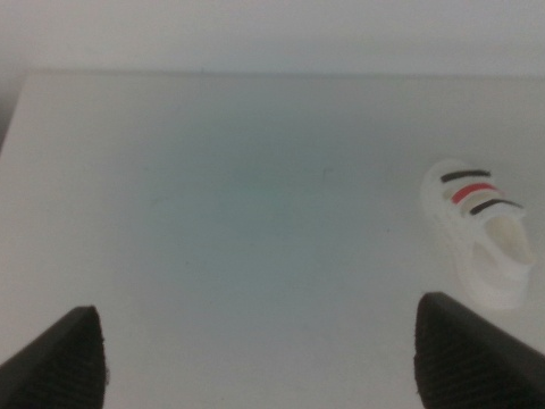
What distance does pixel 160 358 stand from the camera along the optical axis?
1.193ft

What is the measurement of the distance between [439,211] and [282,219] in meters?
0.128

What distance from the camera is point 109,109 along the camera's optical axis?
0.493 metres

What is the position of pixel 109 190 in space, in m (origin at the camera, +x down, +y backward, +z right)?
(-0.012, -0.440, -0.141)

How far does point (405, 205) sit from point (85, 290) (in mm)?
268

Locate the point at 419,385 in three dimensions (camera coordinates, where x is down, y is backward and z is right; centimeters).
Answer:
(4.1, -11.8, 3.3)

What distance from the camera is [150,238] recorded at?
1.365ft

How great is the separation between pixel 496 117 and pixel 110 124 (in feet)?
1.191

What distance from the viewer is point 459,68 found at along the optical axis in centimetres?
51.9

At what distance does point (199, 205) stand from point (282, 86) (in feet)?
0.520

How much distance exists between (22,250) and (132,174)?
0.109 m

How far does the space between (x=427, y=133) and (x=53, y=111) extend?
13.95 inches

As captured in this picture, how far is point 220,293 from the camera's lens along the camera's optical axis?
39.1 cm

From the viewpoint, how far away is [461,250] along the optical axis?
40.3 centimetres

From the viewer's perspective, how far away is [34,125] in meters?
0.480

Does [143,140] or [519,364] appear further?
[143,140]

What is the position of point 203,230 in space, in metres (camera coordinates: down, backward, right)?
(0.021, -0.421, -0.057)

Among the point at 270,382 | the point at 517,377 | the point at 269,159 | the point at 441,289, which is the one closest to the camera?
the point at 517,377

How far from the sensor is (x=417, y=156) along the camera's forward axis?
0.467m

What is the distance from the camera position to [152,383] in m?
0.354

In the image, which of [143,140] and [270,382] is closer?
[270,382]

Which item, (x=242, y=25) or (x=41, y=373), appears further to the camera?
(x=242, y=25)

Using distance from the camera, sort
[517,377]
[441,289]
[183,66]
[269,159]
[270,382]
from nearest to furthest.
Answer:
1. [517,377]
2. [270,382]
3. [441,289]
4. [269,159]
5. [183,66]
